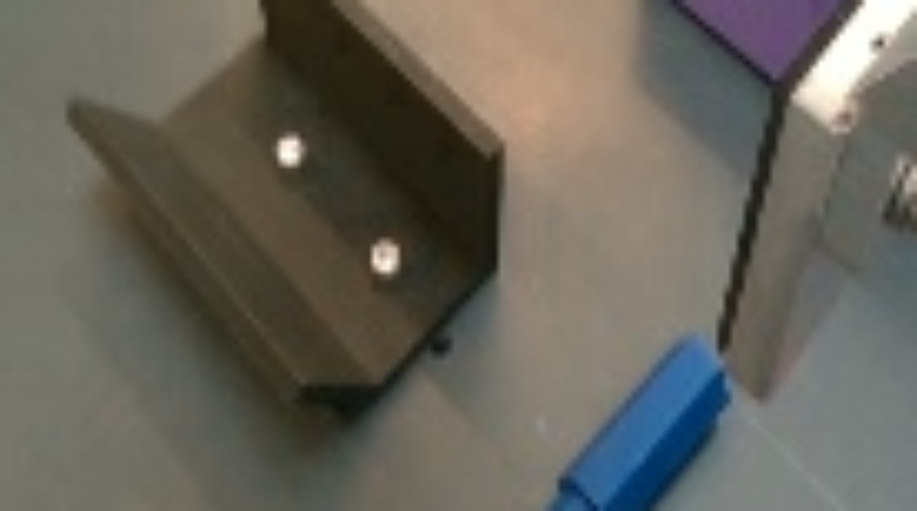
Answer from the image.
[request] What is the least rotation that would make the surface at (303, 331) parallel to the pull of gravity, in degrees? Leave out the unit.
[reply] 39
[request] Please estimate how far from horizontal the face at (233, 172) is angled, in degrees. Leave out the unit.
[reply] 1
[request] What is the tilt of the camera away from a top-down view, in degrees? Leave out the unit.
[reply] 37
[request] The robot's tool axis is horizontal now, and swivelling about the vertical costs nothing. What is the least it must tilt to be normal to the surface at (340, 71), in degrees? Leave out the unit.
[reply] 1
